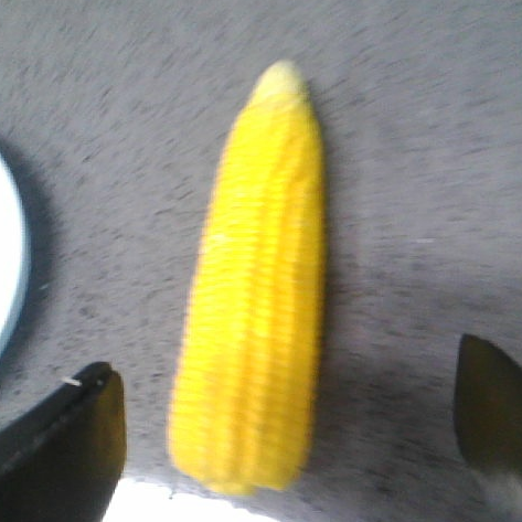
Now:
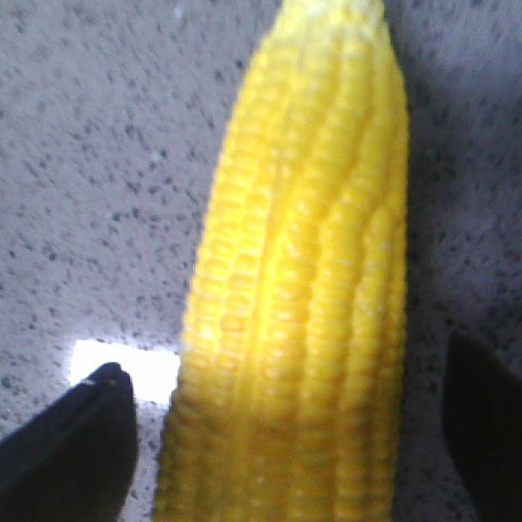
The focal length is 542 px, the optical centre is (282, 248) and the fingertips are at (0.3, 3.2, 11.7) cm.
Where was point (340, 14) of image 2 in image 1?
[284, 94]
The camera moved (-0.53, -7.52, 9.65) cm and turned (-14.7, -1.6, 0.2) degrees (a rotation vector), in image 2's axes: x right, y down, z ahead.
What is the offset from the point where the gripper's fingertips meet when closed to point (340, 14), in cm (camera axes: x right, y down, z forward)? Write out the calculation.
Match in image 1: (284, 94)
Lens distortion: small
With the camera's turn undone = (284, 94) rotated by (14.7, 1.6, -0.2) degrees = (299, -72)
Shift in y = -72 - 14 = -86 px
Pixels from centre = -72 - 248 = -320 px
Depth = (focal length * move down - pixels from centre * move ahead) / shift = (542 * (-7.52) - (-320) * 9.65) / (-86) = (-4075.84 - (-3088)) / (-86) = -987.84 / (-86) = 11.5 cm
Right of the camera = (x - centre x) * depth / focal length = (340 - 282) * 11.5 / 542 = 1.2 cm
Down from the camera = (y - centre y) * depth / focal length = (14 - 248) * 11.5 / 542 = -5.0 cm
Offset = (right, down, depth) - fingertips = (1.2, -5.0, 11.5) - (0.3, 3.2, 11.7) = (0.9, -8.2, -0.2) cm
Between the fingers? no
